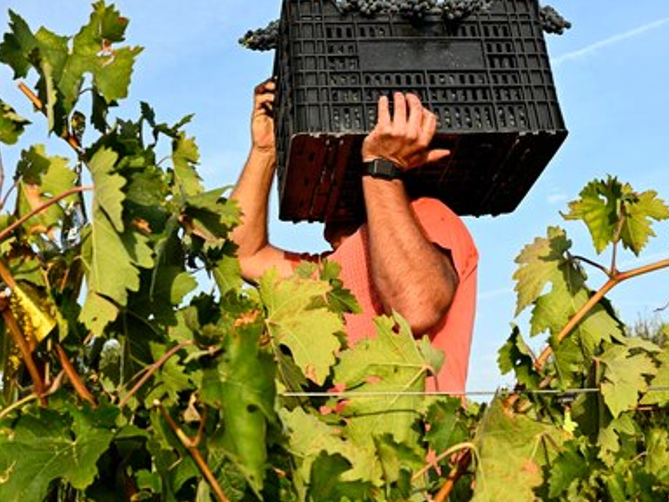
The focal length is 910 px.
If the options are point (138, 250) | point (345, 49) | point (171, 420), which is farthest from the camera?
point (345, 49)

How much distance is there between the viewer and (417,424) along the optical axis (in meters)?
1.82

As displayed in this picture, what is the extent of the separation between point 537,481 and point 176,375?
0.65 m

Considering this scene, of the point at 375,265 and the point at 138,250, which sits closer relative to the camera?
the point at 138,250

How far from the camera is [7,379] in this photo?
1.62m

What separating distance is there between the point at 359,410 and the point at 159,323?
44cm

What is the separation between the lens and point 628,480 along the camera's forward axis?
1728 mm

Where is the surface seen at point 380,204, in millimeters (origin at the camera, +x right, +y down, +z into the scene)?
(162, -164, 3233)

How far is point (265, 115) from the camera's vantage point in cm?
446

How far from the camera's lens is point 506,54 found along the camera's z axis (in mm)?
3309

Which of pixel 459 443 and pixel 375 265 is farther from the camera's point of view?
pixel 375 265

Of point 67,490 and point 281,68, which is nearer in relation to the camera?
point 67,490

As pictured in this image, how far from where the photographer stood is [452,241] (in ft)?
11.6

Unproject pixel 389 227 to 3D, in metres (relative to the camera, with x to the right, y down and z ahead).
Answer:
(0.19, -0.08, 3.27)

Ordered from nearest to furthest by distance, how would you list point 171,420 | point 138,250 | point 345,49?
point 171,420 < point 138,250 < point 345,49

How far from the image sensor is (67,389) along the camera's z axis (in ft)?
5.18

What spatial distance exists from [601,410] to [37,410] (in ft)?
4.18

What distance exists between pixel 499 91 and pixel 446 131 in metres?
0.25

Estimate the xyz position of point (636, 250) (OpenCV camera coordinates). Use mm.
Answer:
(683, -3, 2110)

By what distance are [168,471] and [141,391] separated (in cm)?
20

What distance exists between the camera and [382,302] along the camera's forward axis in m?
3.53

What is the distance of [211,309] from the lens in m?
1.64

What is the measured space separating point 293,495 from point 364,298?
2.30 m
